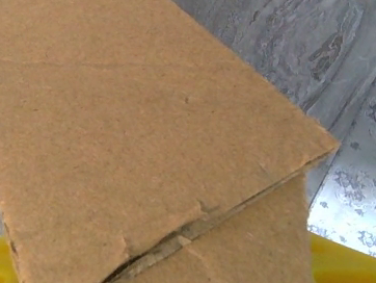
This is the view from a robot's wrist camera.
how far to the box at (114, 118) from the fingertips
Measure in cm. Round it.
The box at (114, 118) lies roughly 3 cm from the fingertips.
